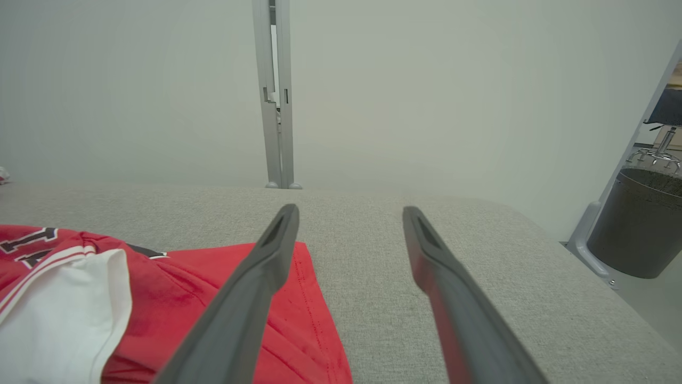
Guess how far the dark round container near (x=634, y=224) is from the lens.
800mm
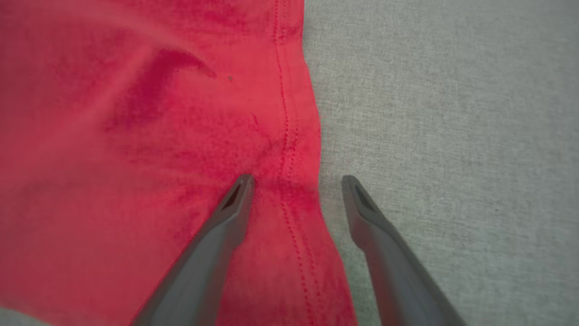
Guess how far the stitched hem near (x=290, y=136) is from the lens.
110mm
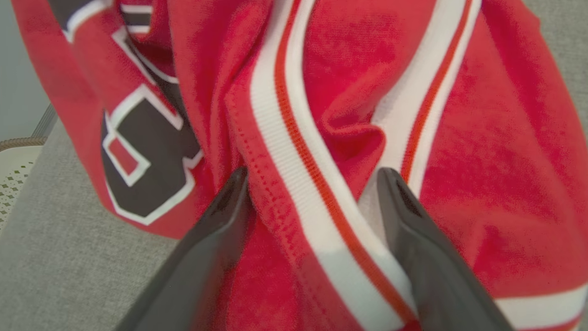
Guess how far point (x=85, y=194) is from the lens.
147mm
